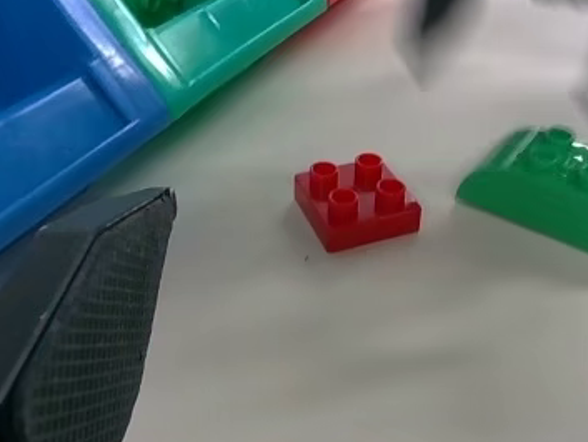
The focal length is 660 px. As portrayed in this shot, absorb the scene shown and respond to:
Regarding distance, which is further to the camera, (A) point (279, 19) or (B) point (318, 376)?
(A) point (279, 19)

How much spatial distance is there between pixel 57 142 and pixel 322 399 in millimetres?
94

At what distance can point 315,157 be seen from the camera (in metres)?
0.238

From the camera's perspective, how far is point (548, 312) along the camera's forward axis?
176 millimetres

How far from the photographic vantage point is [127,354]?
0.273ft

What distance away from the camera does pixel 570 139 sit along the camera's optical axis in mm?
206

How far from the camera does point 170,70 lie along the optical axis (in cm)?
20.5

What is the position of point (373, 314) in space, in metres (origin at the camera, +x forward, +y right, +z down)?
(0.176, 0.022, 0.025)

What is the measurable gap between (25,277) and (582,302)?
6.04 inches

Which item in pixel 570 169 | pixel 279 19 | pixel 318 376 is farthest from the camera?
pixel 279 19

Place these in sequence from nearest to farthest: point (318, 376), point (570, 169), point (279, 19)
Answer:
point (318, 376)
point (570, 169)
point (279, 19)

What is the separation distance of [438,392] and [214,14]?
15.2 cm

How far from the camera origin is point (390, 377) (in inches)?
6.23

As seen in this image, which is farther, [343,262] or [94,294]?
[343,262]

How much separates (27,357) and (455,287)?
0.462ft

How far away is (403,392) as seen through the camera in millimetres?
154

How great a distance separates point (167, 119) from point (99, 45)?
28 mm

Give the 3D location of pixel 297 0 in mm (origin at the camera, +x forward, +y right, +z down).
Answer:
(271, 1, -93)

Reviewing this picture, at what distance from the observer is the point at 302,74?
297 mm

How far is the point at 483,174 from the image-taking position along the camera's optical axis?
20.4 cm

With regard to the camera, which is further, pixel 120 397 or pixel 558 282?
pixel 558 282

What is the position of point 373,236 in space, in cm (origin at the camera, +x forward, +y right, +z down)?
(19.8, 2.4, 0.4)

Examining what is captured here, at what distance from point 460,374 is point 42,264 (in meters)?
0.114
